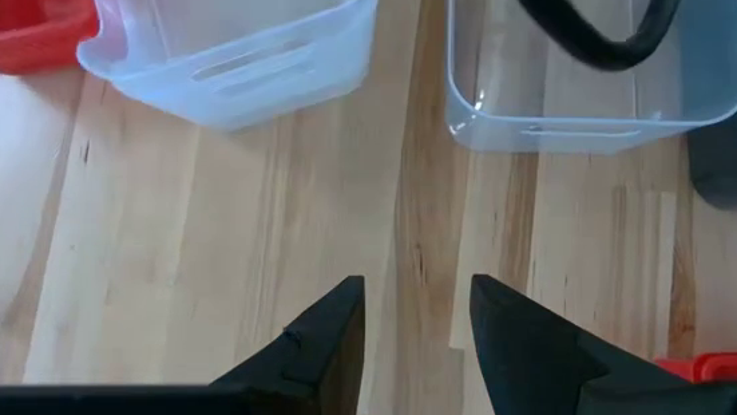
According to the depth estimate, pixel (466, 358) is 26.0 cm from the camera.
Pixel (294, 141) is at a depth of 28.8 cm.
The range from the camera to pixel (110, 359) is 27.5 cm.
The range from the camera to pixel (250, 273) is 27.7 cm.
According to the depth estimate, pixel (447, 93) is 27.9 cm from the camera.
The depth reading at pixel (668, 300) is 25.5 cm.
